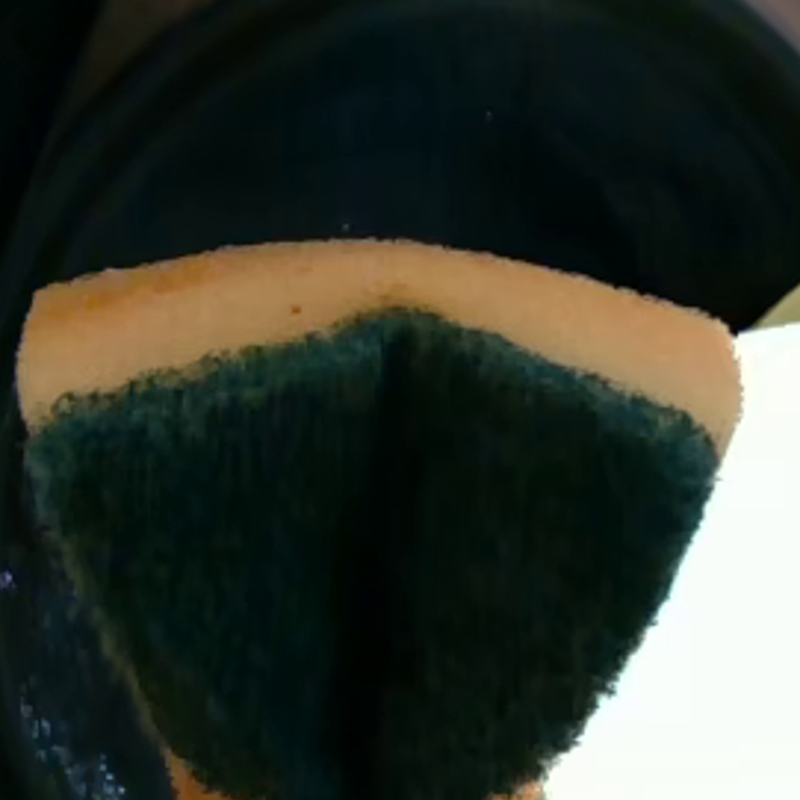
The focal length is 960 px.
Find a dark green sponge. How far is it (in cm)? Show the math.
Location: (370, 512)
Endpoints: (36, 433), (615, 670)
Size in pixels = √((615 − 36)² + (670 − 433)²) = 626 px
Real size ≈ 4.5 cm
Distance from the camera = focal length × real size / size in pixels = 960 × 4.5 / 626 = 6.9 cm
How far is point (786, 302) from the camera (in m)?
0.33
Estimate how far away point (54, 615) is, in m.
0.25
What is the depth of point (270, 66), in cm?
25.3
